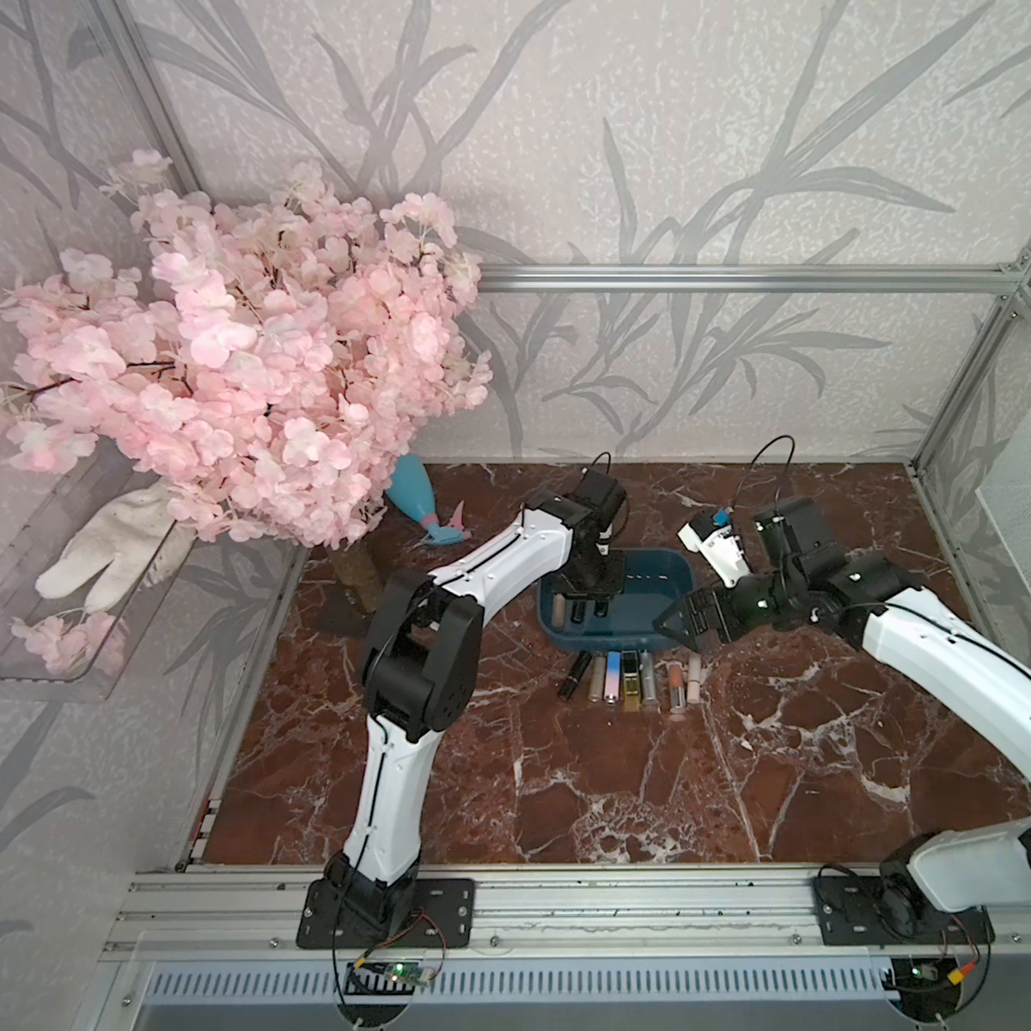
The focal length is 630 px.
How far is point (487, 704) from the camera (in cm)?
92.0
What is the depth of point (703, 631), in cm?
69.5
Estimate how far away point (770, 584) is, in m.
0.675
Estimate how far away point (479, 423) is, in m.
1.209
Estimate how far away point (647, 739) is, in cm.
88.9
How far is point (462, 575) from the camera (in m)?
0.586
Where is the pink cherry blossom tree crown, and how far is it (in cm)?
(278, 406), 64.9 cm
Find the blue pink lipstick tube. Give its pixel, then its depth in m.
(613, 660), 0.948 m
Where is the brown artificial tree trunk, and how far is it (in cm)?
(354, 564), 91.9 cm
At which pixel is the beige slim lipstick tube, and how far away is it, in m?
(596, 677), 0.937 m
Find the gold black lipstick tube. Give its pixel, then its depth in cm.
(630, 659), 95.1 cm
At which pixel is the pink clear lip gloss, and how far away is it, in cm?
(675, 671), 94.2 cm
